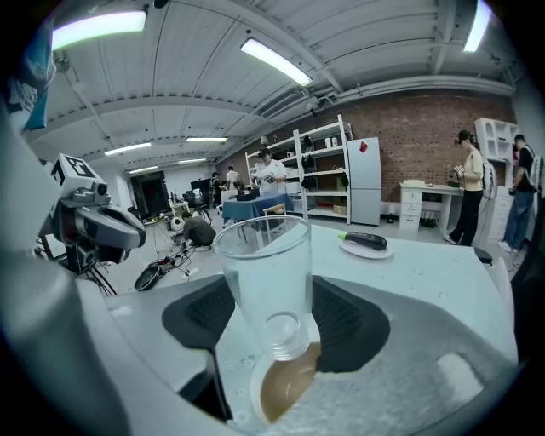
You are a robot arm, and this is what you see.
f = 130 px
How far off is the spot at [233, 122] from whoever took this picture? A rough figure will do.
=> 11 feet.
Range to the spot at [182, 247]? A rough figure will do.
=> Somewhere near 7 feet.
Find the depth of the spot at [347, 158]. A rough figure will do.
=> Roughly 6 feet.
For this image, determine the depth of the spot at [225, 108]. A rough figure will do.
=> Somewhere near 7 feet.
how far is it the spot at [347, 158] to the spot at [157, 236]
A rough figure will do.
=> About 17 feet apart.
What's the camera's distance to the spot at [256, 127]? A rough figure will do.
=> Looks like 13 feet.
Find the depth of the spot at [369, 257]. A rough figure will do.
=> Looks like 1 foot.
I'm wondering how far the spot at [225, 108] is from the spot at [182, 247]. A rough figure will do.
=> The distance is about 10 feet.
